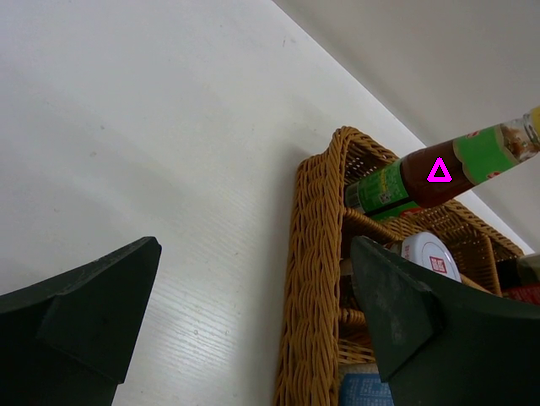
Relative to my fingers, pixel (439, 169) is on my right.
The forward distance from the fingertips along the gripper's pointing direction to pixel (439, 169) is 0.110 metres.
